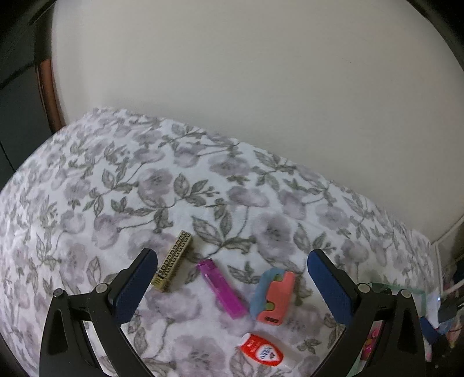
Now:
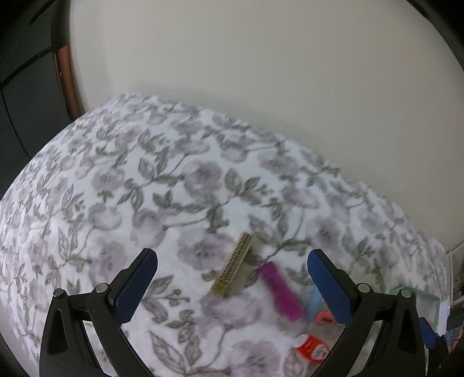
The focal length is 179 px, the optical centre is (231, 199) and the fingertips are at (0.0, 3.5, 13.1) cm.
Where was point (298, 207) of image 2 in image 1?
[243, 206]
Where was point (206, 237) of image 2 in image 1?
[152, 237]
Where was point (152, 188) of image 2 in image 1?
[111, 196]
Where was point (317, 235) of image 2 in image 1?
[264, 233]
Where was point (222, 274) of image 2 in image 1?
[160, 270]
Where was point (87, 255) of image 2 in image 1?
[58, 255]
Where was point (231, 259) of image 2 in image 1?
[168, 256]
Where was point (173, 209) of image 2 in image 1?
[127, 213]
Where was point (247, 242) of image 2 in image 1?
[184, 240]
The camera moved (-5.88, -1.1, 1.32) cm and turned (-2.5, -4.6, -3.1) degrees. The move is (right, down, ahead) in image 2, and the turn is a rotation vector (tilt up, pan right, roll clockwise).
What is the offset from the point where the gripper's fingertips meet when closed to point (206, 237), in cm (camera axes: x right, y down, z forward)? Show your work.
Same point in image 1: (152, 237)
Lens distortion: too large to triangulate
Estimated depth: about 21.4 cm
Right of the camera = (x - centre x) * depth / focal length = (206 - 231) * 21.4 / 179 = -3.0 cm
Down from the camera = (y - centre y) * depth / focal length = (237 - 199) * 21.4 / 179 = 4.5 cm
From the fingertips = (right, down, depth) - fingertips = (-3.0, 4.5, 21.4) - (0.0, 3.5, 13.1) = (-3.0, 1.0, 8.3) cm
Between the fingers? no
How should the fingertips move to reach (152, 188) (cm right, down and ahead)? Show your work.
Same point in image 1: (111, 196)
Lens distortion: too large to triangulate
Estimated depth: about 24.6 cm
Right of the camera: about -11.6 cm
Down from the camera: about -1.6 cm
From the fingertips = (right, down, depth) - fingertips = (-11.6, -1.6, 24.6) - (0.0, 3.5, 13.1) = (-11.6, -5.1, 11.5) cm
Between the fingers? no
